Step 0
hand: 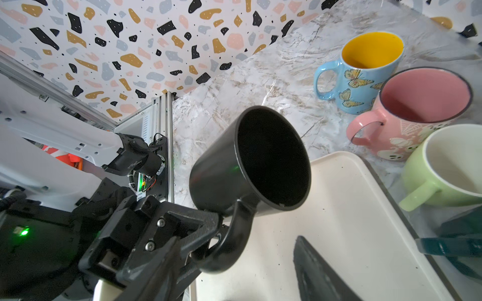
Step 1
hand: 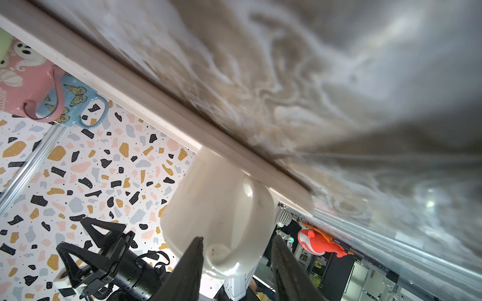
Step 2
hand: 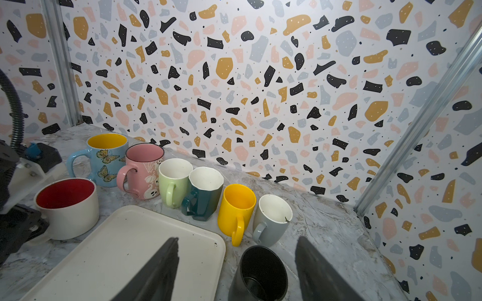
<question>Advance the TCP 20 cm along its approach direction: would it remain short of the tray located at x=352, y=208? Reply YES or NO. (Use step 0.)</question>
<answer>NO</answer>
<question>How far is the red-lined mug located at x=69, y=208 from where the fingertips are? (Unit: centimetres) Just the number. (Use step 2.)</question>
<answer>36.4</answer>
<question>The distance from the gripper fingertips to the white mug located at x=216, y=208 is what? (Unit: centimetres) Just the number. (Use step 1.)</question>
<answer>2.6</answer>
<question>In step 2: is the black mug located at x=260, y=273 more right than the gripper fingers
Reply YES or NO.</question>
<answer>YES</answer>
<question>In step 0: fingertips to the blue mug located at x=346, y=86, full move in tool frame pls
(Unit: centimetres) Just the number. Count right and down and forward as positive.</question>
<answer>+20.5, -4.4, +26.1</answer>
